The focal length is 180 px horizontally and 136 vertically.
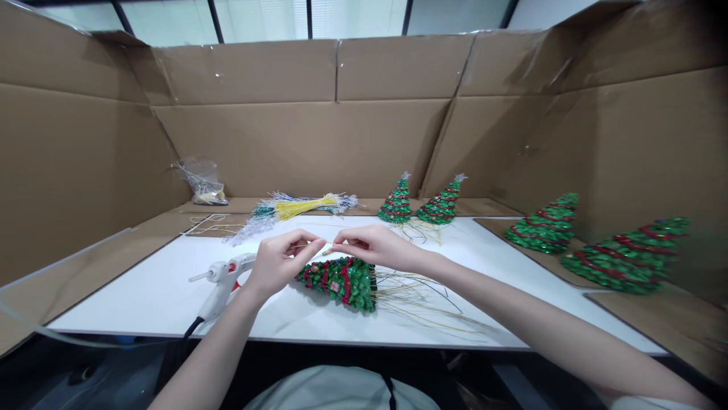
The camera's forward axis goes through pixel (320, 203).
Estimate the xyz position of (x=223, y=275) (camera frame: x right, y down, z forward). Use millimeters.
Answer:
(-144, 142, 264)

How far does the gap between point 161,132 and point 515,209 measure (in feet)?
4.177

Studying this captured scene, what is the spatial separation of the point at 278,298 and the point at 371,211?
0.433 metres

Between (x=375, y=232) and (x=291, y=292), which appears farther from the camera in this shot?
(x=291, y=292)

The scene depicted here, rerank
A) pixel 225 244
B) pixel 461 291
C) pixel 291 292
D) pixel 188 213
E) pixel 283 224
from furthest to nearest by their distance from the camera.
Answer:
pixel 188 213 → pixel 283 224 → pixel 225 244 → pixel 291 292 → pixel 461 291

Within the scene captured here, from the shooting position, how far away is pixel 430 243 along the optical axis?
0.446m

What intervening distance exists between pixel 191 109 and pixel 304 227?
641 millimetres

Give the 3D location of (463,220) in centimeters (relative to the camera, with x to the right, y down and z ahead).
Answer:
(44.0, 6.8, 54.9)

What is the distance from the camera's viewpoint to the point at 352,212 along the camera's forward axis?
601 millimetres

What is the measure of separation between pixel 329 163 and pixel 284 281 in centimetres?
56.3

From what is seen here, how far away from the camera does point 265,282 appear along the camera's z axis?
20.7 cm

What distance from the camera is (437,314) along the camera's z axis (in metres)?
0.273

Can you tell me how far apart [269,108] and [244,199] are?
453 millimetres

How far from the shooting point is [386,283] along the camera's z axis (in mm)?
322

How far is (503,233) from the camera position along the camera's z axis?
0.475 m

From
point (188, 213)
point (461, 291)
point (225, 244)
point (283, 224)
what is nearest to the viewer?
point (461, 291)

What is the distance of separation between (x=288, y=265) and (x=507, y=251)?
1.677 ft

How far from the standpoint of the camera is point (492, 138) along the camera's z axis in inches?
22.83

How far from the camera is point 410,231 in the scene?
0.500 meters

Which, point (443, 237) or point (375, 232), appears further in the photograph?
point (443, 237)

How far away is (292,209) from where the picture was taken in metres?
0.587

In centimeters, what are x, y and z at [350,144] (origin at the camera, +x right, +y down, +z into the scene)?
(10.2, -27.5, 61.9)

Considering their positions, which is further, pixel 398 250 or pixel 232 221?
pixel 232 221
